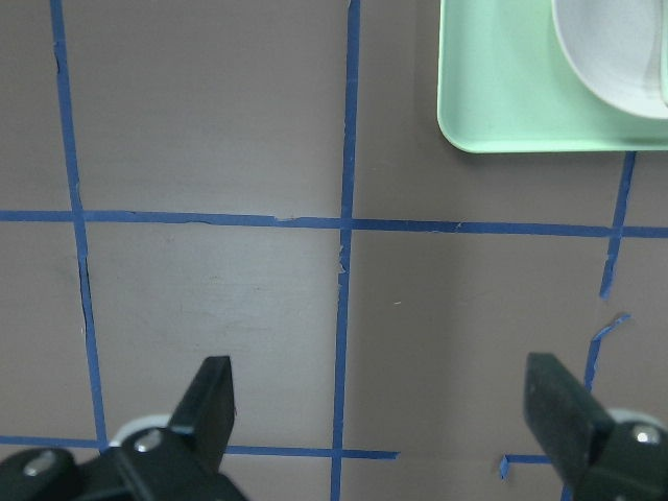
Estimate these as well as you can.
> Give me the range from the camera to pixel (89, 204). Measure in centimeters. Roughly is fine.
approx. 43 cm
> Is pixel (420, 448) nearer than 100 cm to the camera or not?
yes
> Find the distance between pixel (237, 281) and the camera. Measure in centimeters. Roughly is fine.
approx. 44 cm
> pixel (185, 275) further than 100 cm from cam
no
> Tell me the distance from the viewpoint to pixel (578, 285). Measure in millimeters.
approx. 442 mm
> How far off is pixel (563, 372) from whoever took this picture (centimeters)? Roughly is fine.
approx. 13 cm
